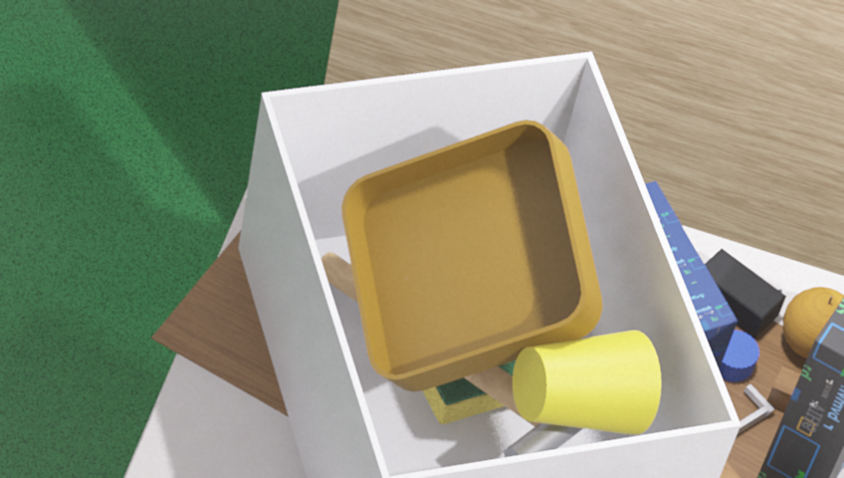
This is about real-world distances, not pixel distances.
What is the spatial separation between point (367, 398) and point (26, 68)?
3.990 feet

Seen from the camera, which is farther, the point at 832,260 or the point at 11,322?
the point at 11,322

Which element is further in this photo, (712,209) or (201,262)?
(201,262)

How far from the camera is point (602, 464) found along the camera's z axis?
7.870 ft

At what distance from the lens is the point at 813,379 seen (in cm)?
249.5

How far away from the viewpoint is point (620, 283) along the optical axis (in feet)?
8.611

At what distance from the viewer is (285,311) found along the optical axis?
8.454ft

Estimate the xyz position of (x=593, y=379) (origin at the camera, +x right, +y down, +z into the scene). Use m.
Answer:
(0.142, 0.116, 2.462)

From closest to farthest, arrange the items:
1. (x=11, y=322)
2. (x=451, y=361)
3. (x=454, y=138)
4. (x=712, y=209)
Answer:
(x=451, y=361)
(x=454, y=138)
(x=712, y=209)
(x=11, y=322)

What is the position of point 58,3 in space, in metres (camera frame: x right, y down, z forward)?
(-0.461, -0.298, 3.786)

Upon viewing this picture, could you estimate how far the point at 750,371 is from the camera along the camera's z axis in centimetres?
270.9

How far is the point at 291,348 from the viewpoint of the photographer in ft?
8.444

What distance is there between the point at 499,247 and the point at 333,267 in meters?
0.197

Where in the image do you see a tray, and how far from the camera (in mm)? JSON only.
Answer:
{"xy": [470, 256], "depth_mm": 2554}

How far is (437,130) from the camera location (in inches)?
104.48

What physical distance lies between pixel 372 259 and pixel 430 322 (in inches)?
3.30

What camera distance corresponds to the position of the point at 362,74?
319.4 cm

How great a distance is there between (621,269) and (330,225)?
28.2cm

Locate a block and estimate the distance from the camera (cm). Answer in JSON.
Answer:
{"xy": [782, 388], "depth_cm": 268.0}
